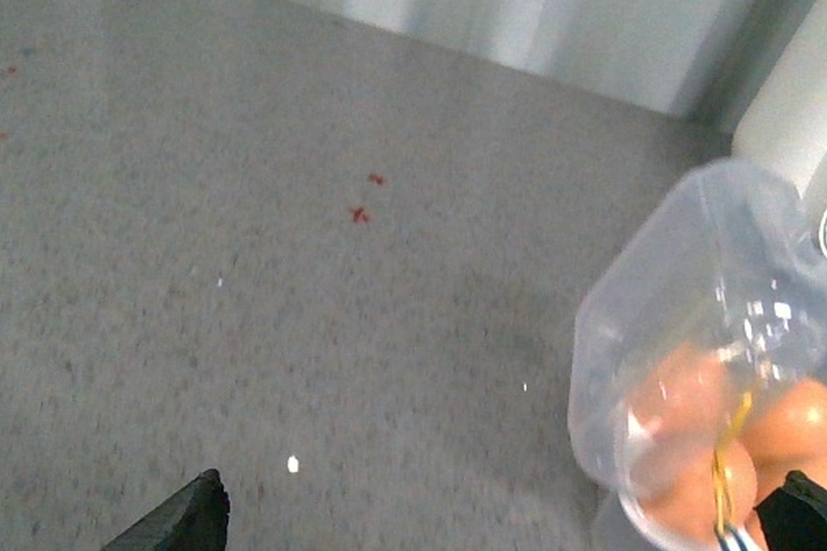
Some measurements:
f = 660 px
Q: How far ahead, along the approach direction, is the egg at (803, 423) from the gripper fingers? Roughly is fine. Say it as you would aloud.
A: one hundred thirty-one millimetres
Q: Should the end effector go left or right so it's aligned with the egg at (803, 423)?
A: right
